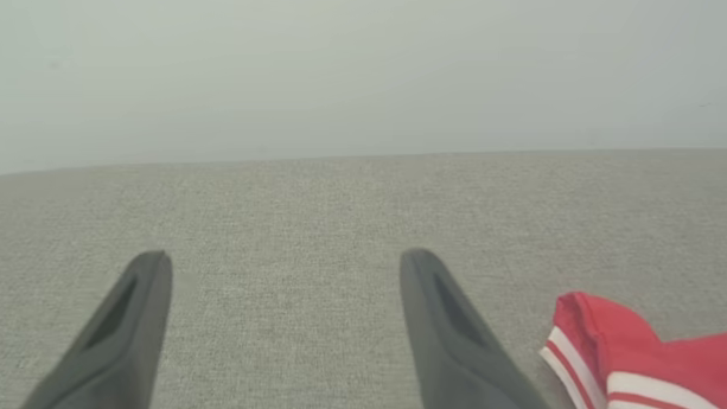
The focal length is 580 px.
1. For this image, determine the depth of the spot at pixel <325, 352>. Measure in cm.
27.1 centimeters
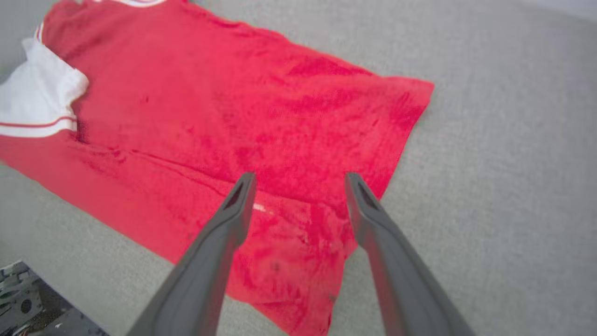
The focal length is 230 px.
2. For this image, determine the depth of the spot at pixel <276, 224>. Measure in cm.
16.7 centimeters
